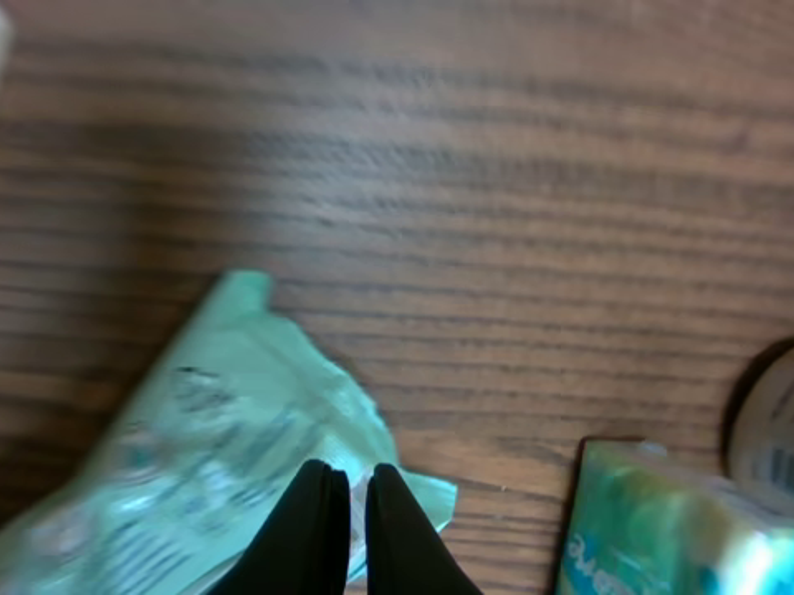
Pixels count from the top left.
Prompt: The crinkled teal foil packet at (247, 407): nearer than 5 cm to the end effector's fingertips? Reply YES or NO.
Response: YES

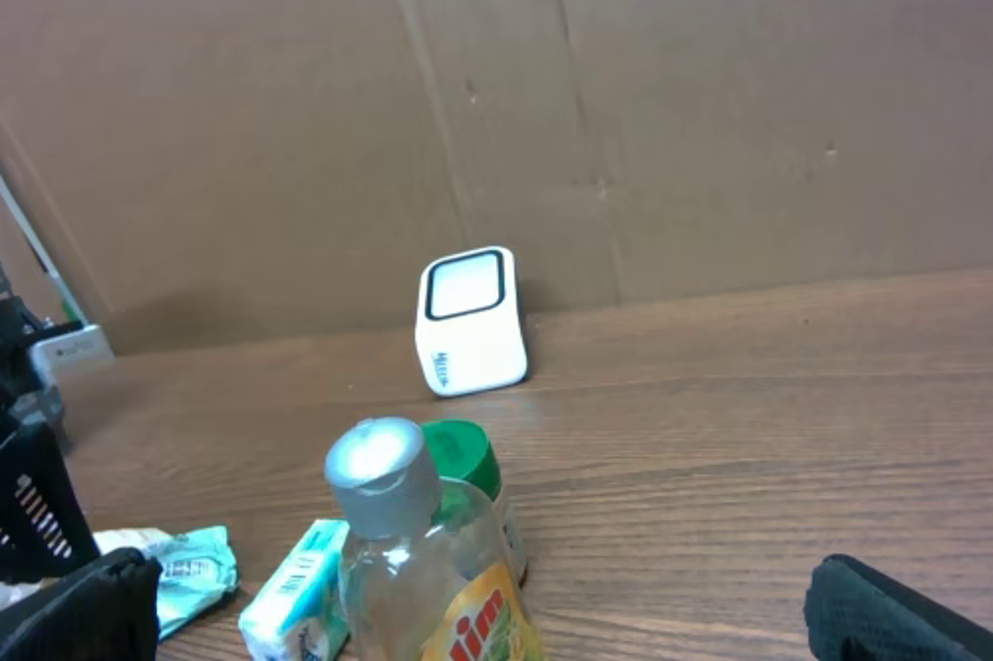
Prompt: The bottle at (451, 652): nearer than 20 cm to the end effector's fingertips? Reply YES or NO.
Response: YES

